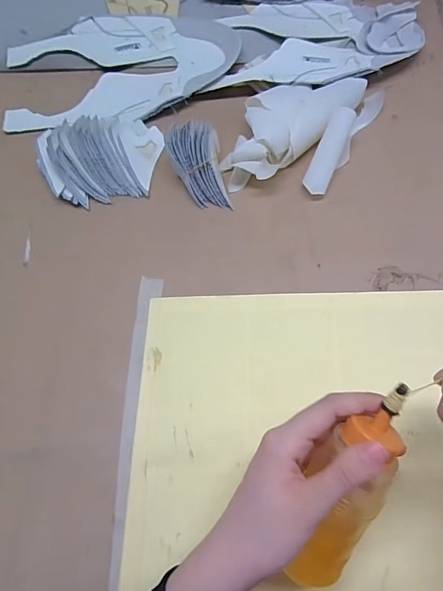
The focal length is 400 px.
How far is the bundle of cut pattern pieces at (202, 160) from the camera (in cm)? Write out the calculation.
Opposite edges: (187, 122), (205, 208)
Real size ≈ 9.2 cm
Size in the image = √((205 - 187)² + (208 - 122)²) = 88 px
Distance = focal length · real size / size in the image = 400 · 9.2 / 88 = 41.8 cm
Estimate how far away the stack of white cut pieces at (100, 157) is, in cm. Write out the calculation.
Opposite edges: (37, 146), (164, 146)
Real size ≈ 13.6 cm
Size in the image = 164 - 37 = 127 px
Distance = focal length · real size / size in the image = 400 · 13.6 / 127 = 42.8 cm
